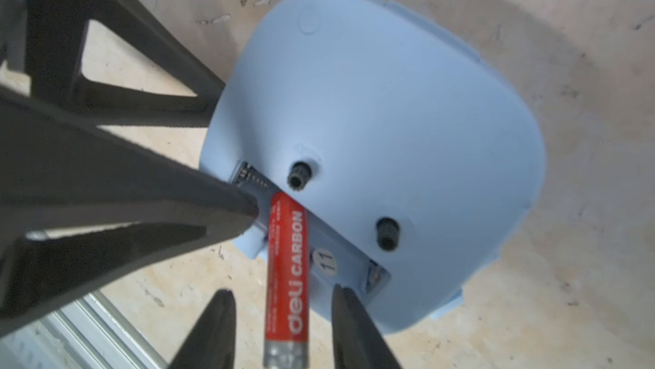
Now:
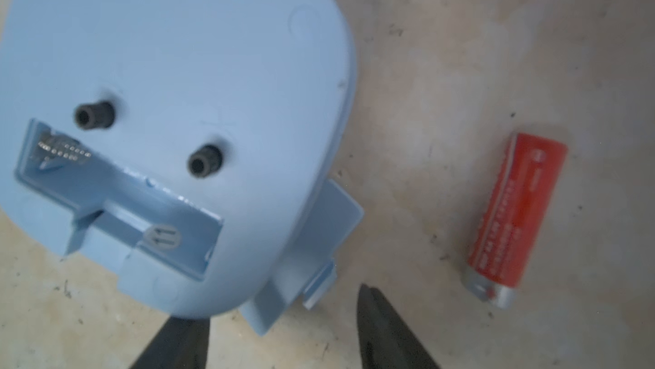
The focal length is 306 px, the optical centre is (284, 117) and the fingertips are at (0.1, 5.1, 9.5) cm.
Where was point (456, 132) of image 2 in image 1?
[615, 198]
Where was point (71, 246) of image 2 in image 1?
[256, 253]
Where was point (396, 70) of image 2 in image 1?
[562, 131]
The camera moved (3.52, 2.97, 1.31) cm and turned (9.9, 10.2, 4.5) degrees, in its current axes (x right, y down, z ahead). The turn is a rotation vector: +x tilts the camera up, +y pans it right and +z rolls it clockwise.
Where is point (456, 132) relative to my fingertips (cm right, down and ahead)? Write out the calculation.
Match in image 1: (615, 198)
Lens distortion: small
Corrected for the turn = (615, 198) rotated by (-9.9, -10.2, -4.5) degrees = (534, 218)
Shift in y = 218 - 132 = 86 px
Pixels from centre = 218 - 117 = 101 px
Depth = (focal length × move down - pixels from centre × move ahead) / shift = (306 × 2.97 - 101 × 1.31) / 86 = (908.82 - 132.31) / 86 = 776.51 / 86 = 9.0 cm
Right of the camera = (x - centre x) × depth / focal length = (456 - 284) × 9.0 / 306 = 5.1 cm
Down from the camera = (y - centre y) × depth / focal length = (132 - 117) × 9.0 / 306 = 0.4 cm
Offset = (right, down, depth) - fingertips = (5.1, 0.4, 9.0) - (0.1, 5.1, 9.5) = (5.0, -4.7, -0.5) cm
Between the fingers? no
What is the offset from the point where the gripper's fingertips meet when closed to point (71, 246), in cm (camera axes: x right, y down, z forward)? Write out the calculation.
Match in image 1: (256, 253)
Lens distortion: small
Corrected for the turn = (256, 253) rotated by (-9.9, -10.2, -4.5) degrees = (208, 333)
Shift in x = 208 - 71 = 137 px
Pixels from centre = 208 - 284 = -76 px
Depth = (focal length × move right - pixels from centre × move ahead) / shift = (306 × 3.52 - (-76) × 1.31) / 137 = (1077.12 - (-99.56)) / 137 = 1176.68 / 137 = 8.6 cm
Right of the camera ≈ -6.0 cm
Down from the camera ≈ 3.4 cm
Offset = (right, down, depth) - fingertips = (-6.0, 3.4, 8.6) - (0.1, 5.1, 9.5) = (-6.1, -1.7, -0.9) cm
Between the fingers? no
